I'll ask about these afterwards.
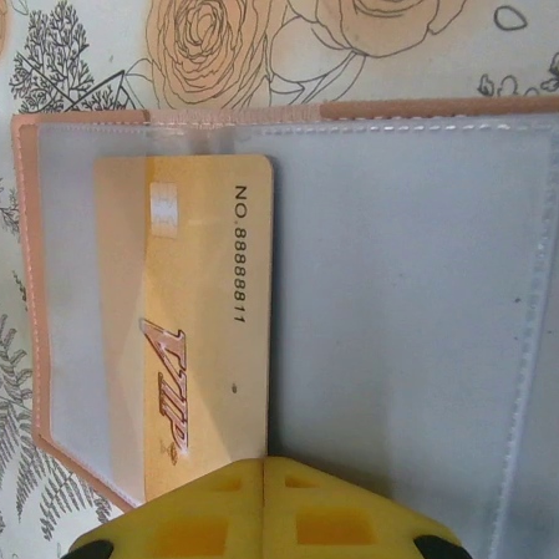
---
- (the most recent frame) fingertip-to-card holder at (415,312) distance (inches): 1.7
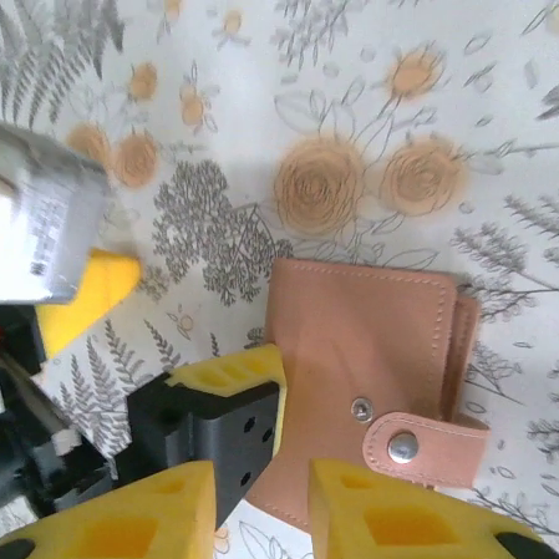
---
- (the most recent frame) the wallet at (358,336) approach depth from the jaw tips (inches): 3.4
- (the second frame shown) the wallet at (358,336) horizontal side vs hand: right
